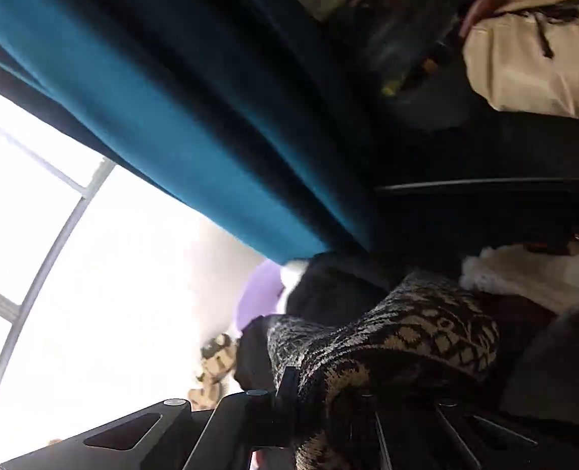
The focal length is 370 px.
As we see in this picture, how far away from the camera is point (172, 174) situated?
0.516 meters

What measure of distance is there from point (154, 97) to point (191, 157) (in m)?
0.104

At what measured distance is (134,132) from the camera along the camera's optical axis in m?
0.445

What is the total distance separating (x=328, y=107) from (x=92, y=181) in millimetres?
1686

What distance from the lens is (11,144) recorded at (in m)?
1.630

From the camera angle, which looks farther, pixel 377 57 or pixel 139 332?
pixel 139 332

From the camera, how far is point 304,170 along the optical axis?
50.7 cm

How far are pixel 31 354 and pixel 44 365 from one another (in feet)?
0.330

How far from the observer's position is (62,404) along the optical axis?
1.657m

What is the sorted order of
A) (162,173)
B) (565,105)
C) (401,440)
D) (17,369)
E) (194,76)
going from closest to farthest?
(401,440)
(565,105)
(194,76)
(162,173)
(17,369)

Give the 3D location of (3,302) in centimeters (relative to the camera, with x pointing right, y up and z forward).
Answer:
(-158.2, -30.3, 162.8)

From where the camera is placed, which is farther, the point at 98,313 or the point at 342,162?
the point at 98,313

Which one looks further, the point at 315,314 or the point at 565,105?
the point at 315,314

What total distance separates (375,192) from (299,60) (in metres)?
0.215

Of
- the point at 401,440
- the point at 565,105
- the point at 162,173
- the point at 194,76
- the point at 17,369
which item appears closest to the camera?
the point at 401,440

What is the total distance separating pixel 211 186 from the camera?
1.771ft

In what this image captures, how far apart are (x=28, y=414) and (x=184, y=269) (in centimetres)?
126.6

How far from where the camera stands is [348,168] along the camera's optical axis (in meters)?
0.523

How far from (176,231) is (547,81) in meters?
1.808

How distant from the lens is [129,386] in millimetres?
1804

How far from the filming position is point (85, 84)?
1.245ft

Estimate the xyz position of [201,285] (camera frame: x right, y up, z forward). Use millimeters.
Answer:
(-469, -262, 1979)

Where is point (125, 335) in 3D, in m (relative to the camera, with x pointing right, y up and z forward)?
(-0.864, -0.498, 1.796)
